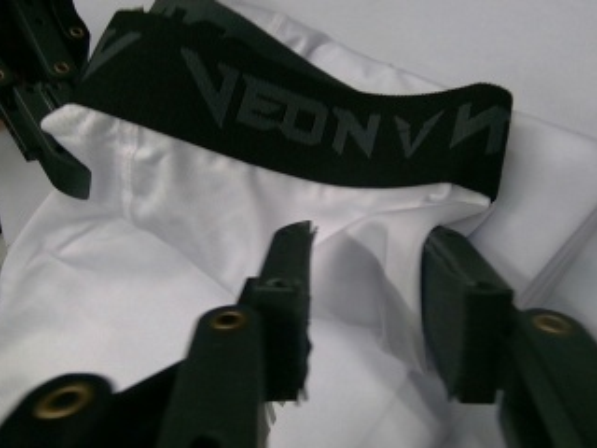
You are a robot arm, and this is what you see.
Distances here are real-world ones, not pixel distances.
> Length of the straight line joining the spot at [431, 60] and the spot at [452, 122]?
8.4 centimetres.
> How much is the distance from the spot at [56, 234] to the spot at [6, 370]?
6.4 centimetres.
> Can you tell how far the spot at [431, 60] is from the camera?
17.4 centimetres.
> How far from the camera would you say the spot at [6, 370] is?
19.0 centimetres.
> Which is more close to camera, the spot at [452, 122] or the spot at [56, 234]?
The spot at [452, 122].
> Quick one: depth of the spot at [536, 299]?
11.8 centimetres.
